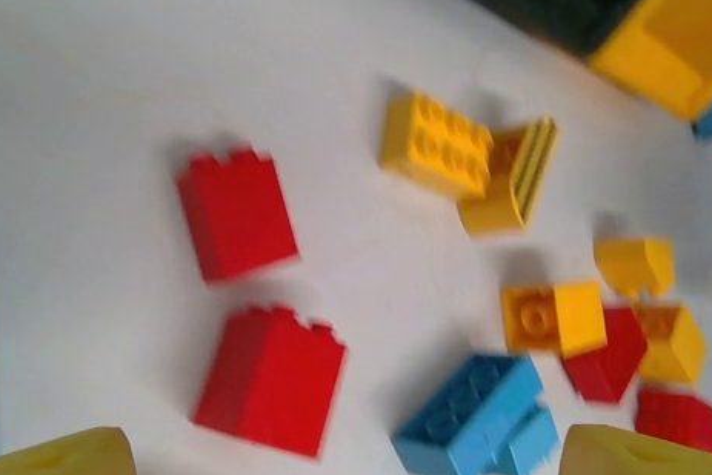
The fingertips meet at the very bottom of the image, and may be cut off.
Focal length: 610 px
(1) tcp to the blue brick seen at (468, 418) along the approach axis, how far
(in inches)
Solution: 4.6 inches.
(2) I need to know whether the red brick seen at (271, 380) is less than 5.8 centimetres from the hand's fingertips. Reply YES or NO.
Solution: NO.
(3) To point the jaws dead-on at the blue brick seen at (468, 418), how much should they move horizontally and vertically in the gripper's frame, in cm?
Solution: Right by 5.1 centimetres, down by 10.0 centimetres.
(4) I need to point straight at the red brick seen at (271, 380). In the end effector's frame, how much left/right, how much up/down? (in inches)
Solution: Left by 0.9 inches, down by 1.9 inches.
